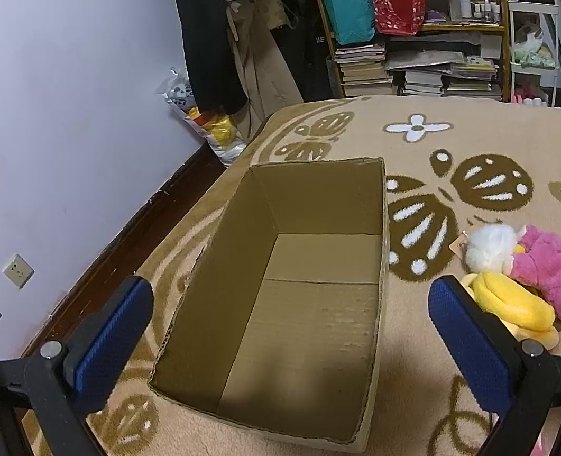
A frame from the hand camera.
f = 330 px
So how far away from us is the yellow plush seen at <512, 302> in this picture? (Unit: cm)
19.9 cm
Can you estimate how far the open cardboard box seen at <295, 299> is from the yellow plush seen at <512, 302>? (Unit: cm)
21.4 cm
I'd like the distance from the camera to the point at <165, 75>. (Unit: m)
1.160 m
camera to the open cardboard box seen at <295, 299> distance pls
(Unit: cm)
34.2 cm
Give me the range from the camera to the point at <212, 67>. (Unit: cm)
104.4 cm
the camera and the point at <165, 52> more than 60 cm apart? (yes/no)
yes
